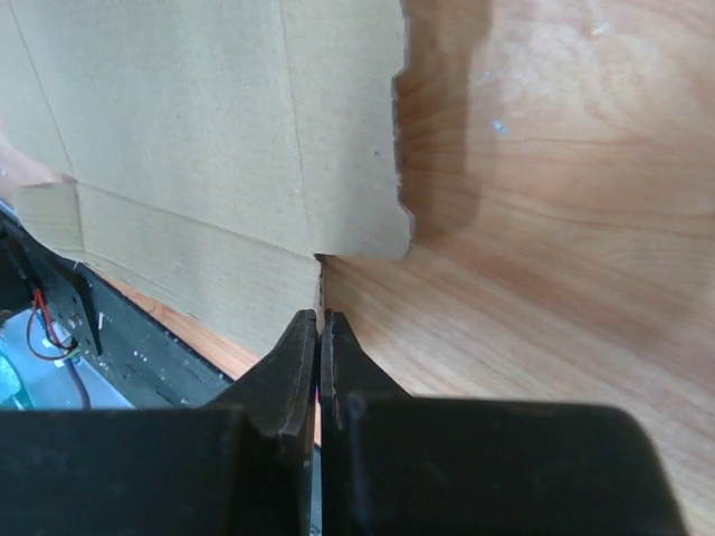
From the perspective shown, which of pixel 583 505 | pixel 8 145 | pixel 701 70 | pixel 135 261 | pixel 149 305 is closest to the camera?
pixel 583 505

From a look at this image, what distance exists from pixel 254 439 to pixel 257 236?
0.439 feet

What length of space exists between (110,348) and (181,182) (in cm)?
20.6

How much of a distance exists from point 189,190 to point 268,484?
151 mm

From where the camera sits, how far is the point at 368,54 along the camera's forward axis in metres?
0.113

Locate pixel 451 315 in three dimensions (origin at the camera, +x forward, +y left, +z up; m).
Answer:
(0.137, -0.026, -0.013)

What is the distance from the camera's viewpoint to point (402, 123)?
0.118 m

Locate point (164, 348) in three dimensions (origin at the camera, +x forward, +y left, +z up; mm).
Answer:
(275, 114, -48)

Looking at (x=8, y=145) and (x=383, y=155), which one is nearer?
(x=383, y=155)

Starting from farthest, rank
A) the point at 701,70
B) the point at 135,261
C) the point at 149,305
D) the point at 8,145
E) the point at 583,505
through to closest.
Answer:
the point at 8,145, the point at 149,305, the point at 135,261, the point at 701,70, the point at 583,505

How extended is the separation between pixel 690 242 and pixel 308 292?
107mm

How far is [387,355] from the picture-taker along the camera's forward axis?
0.527 ft

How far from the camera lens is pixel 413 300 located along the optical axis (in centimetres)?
14.3

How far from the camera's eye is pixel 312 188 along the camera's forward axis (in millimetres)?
143

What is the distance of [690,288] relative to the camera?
0.322 feet

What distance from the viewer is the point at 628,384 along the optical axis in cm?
11.5

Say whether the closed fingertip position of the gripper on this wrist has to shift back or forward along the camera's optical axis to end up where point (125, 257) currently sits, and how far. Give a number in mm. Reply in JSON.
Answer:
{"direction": "forward", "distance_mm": 93}

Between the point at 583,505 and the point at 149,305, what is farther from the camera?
the point at 149,305

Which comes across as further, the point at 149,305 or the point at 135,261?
the point at 149,305

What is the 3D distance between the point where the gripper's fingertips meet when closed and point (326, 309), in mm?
21

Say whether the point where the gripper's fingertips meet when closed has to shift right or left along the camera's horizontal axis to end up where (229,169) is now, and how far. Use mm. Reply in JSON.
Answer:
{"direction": "left", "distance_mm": 26}

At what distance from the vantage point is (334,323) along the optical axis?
12.9cm

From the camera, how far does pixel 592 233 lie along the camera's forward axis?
104mm

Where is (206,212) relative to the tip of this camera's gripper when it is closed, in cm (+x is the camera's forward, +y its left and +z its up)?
(3.3, 4.0, 3.9)

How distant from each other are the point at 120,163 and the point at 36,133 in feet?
0.275

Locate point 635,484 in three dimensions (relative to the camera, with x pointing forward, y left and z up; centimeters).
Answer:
(3.2, -1.8, -1.4)

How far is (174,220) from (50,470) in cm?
18.1
